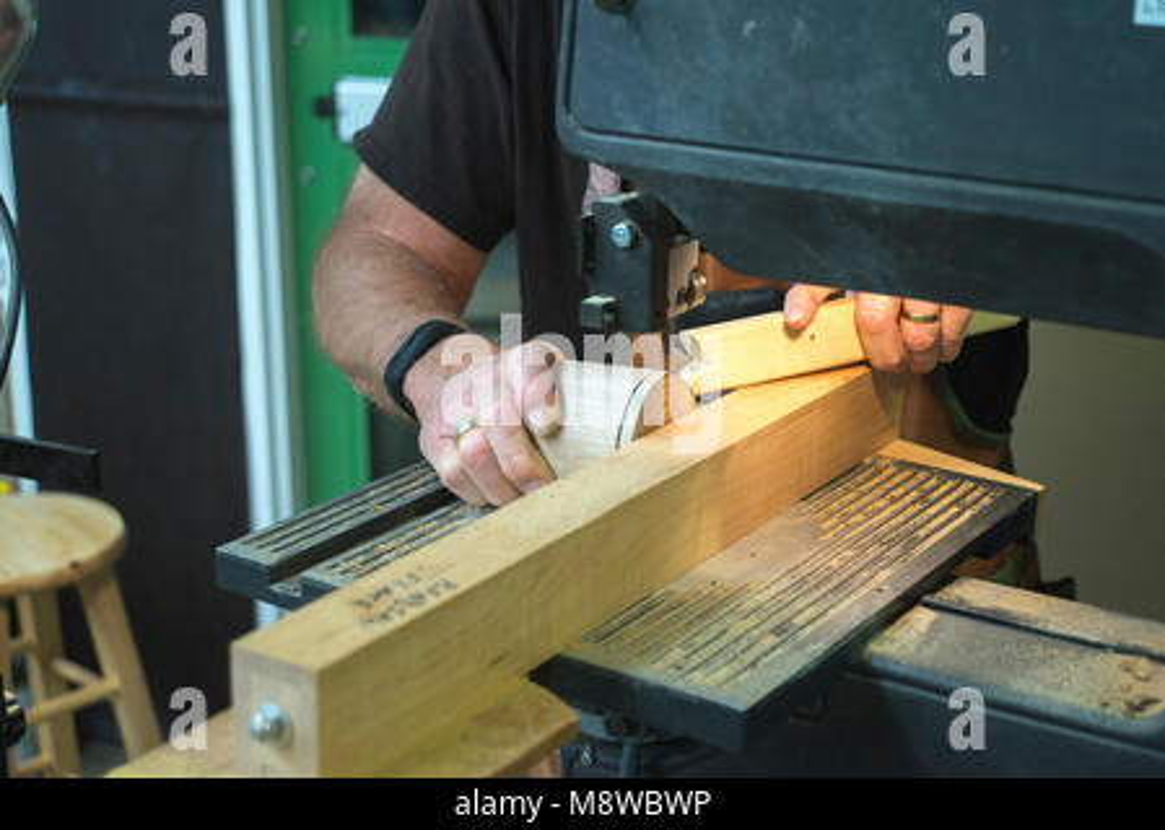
Do you know how wide the light wood plank located at [538, 577] is in centimetres? Digits only. Answer: 8
What would you say the width of the stool leg located at [120, 662] is in centimetres? Digits only. Answer: 4
Please tell me the depth of the stool leg located at [120, 662] as seen from the camera. Answer in centimetres. Digits only. Answer: 247
how far away is the wristwatch located at [413, 356] from the camera in this shot
Answer in centimetres. Digits only. Answer: 154
